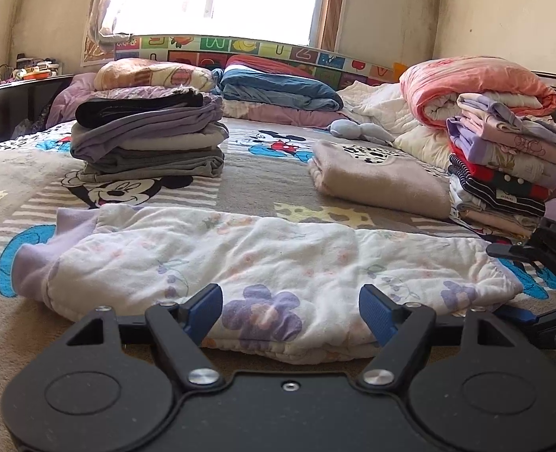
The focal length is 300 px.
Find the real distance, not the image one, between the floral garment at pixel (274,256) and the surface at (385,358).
0.174 metres.
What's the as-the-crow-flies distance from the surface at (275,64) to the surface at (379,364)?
1.667 metres.
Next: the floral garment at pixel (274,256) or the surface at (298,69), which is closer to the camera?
The floral garment at pixel (274,256).
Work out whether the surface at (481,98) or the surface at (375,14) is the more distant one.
The surface at (375,14).
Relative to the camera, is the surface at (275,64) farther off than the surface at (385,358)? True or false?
True.
